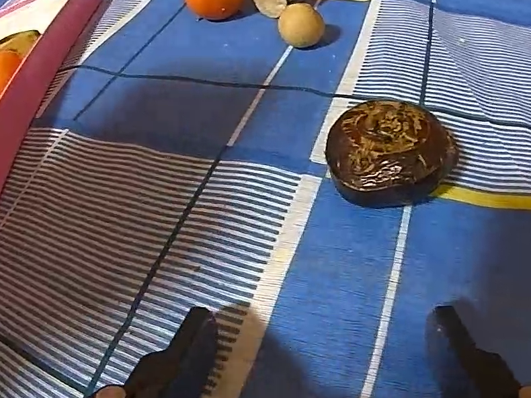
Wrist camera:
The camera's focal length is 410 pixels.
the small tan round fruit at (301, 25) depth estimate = 20.5 cm
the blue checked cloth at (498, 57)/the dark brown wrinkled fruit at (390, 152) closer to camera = the dark brown wrinkled fruit
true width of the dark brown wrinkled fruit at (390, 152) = 4.8 cm
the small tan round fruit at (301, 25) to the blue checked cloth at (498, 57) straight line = 11.0 cm
